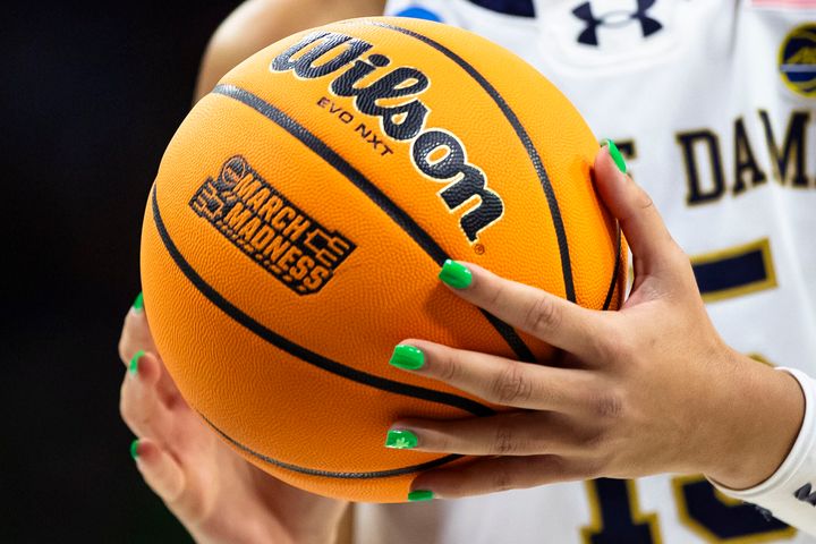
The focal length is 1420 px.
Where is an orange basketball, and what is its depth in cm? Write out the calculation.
Position in the image: (363, 239)
Opposite edges: (200, 413), (526, 66)
Apparent size = √((526 − 200)² + (413 − 66)²) = 476 px
True size ≈ 22.7 cm
Depth = focal length × true size ÷ apparent size = 1420 × 22.7 ÷ 476 = 67.7 cm
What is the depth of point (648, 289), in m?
0.677
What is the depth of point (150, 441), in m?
0.885
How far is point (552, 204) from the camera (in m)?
0.681
